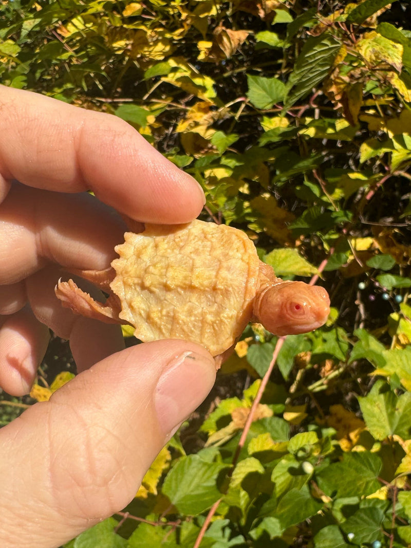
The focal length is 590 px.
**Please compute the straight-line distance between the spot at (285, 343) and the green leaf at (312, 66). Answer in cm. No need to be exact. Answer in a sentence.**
As the crow flies, the spot at (285, 343) to the green leaf at (312, 66) is 24 cm.

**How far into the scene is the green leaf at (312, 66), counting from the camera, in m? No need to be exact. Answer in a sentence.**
The green leaf at (312, 66) is at a depth of 0.49 m.

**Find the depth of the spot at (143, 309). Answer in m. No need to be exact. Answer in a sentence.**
In this image, the depth of the spot at (143, 309) is roughly 0.45 m.

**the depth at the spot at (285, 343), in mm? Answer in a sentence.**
From where the picture was taken, the spot at (285, 343) is about 514 mm away.

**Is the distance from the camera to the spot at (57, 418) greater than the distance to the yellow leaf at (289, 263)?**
No

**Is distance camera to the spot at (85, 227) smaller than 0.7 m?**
Yes

